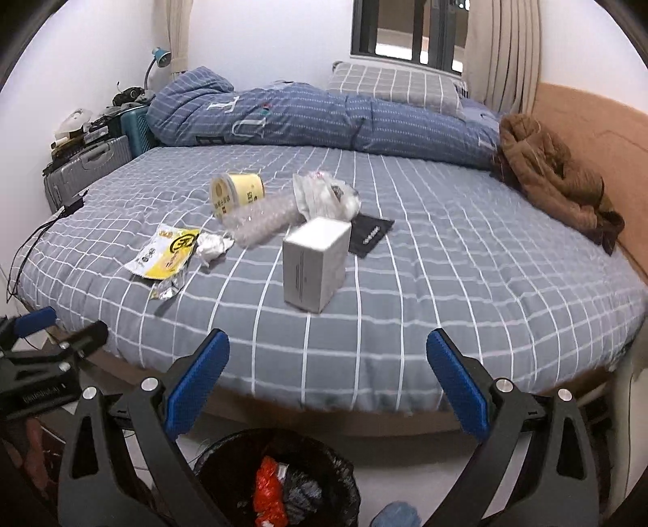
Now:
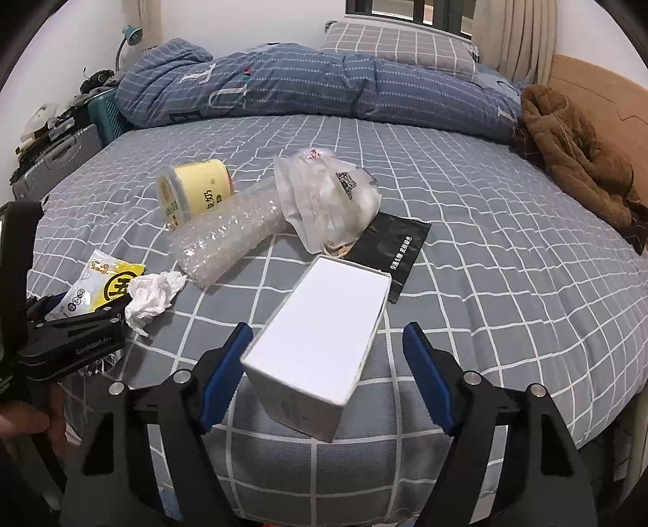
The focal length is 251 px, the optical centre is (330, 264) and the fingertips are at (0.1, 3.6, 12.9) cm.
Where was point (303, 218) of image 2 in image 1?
[310, 210]
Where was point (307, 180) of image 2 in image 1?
[313, 188]
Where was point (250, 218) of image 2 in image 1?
[278, 208]
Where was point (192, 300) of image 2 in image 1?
[238, 252]
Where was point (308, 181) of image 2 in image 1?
[314, 189]
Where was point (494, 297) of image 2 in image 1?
[436, 264]
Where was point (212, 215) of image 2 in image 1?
[254, 205]
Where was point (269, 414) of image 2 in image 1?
[286, 293]
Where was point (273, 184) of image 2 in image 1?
[292, 191]
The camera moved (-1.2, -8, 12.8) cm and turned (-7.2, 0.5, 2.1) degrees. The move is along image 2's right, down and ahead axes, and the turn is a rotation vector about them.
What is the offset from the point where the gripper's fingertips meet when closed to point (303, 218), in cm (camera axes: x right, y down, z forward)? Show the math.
In image 1: (310, 210)
Lens distortion: small
With the camera's turn undone = (310, 210) rotated by (7.2, -0.5, -2.1) degrees = (304, 177)
Disparity in y = 177 − 218 = -41 px
Pixels from centre = 177 − 264 = -87 px
Depth = (focal length × move down − pixels from centre × move ahead) / disparity = (251 × (-8) − (-87) × 12.8) / (-41) = (-2008 − (-1113.6)) / (-41) = -894.4 / (-41) = 21.8 cm
Right of the camera = (x − centre x) × depth / focal length = (303 − 330) × 21.8 / 251 = -2.3 cm
Down from the camera = (y − centre y) × depth / focal length = (218 − 264) × 21.8 / 251 = -4.0 cm
Offset = (right, down, depth) − fingertips = (-2.3, -4.0, 21.8) − (0.1, 3.6, 12.9) = (-2.4, -7.6, 8.9) cm
Would the fingertips close on that exact spot? no
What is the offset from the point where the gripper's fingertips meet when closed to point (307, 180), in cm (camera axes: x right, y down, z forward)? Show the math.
In image 1: (313, 188)
Lens distortion: small
With the camera's turn undone = (313, 188) rotated by (7.2, -0.5, -2.1) degrees = (306, 153)
Disparity in y = 153 − 180 = -27 px
Pixels from centre = 153 − 264 = -111 px
Depth = (focal length × move down − pixels from centre × move ahead) / disparity = (251 × (-8) − (-111) × 12.8) / (-27) = (-2008 − (-1420.8)) / (-27) = -587.2 / (-27) = 21.7 cm
Right of the camera ≈ -2.1 cm
Down from the camera ≈ -7.5 cm
Offset = (right, down, depth) − fingertips = (-2.1, -7.5, 21.7) − (0.1, 3.6, 12.9) = (-2.2, -11.1, 8.8) cm
Would the fingertips close on that exact spot? no
